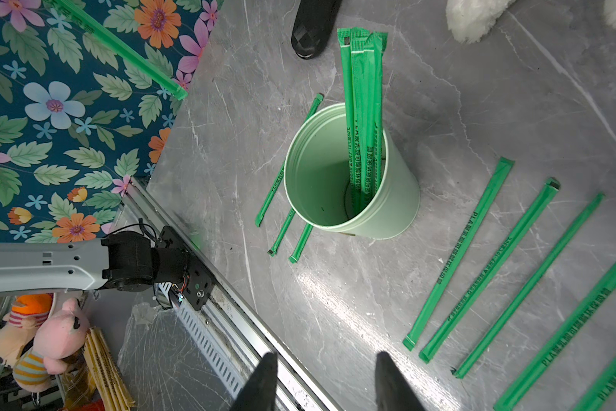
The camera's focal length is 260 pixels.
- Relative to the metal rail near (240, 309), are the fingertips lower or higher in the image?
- lower
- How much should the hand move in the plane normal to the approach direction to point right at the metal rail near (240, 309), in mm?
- left 138 mm, then down 251 mm
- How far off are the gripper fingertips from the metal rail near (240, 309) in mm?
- 400 mm
